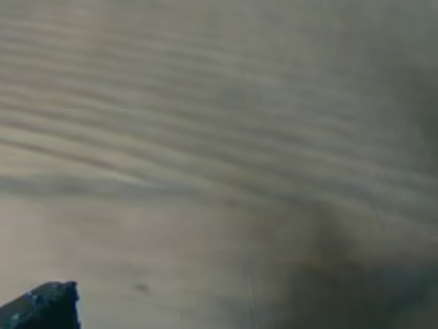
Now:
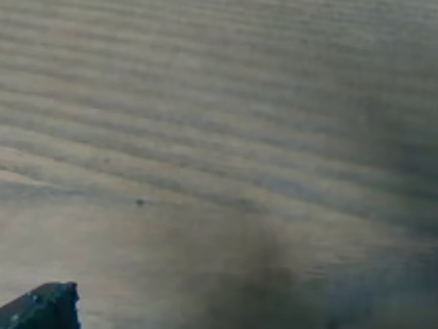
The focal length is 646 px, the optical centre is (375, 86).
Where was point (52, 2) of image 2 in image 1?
[151, 26]
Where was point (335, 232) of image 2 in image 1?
[396, 231]
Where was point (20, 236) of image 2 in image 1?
[134, 227]
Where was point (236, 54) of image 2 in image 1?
[309, 74]
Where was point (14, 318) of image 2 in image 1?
on the gripper
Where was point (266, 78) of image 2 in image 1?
[335, 95]
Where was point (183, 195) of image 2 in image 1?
[267, 196]
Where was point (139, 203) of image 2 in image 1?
[231, 201]
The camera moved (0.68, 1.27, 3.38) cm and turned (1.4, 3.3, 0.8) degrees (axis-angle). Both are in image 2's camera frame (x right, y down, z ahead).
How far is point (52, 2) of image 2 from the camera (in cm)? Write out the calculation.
Same point in image 1: (151, 26)
Lens distortion: small
With the camera's turn undone = (151, 26) rotated by (-1.4, -3.3, -0.8) degrees = (108, 44)
Parallax in x = 108 − 52 = 56 px
Pixels from centre = 108 − 375 = -267 px
Depth = (focal length × move right − pixels from centre × move ahead) / parallax = (646 × 0.68 − (-267) × 3.38) / 56 = (439.28 − (-902.46)) / 56 = 1341.74 / 56 = 24.0 cm
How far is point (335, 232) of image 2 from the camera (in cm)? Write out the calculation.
Same point in image 1: (396, 231)
Lens distortion: small
With the camera's turn undone = (396, 231) rotated by (-1.4, -3.3, -0.8) degrees = (361, 248)
Parallax in x = 361 − 335 = 26 px
Pixels from centre = 361 − 375 = -14 px
Depth = (focal length × move right − pixels from centre × move ahead) / parallax = (646 × 0.68 − (-14) × 3.38) / 26 = (439.28 − (-47.32)) / 26 = 486.6 / 26 = 18.7 cm
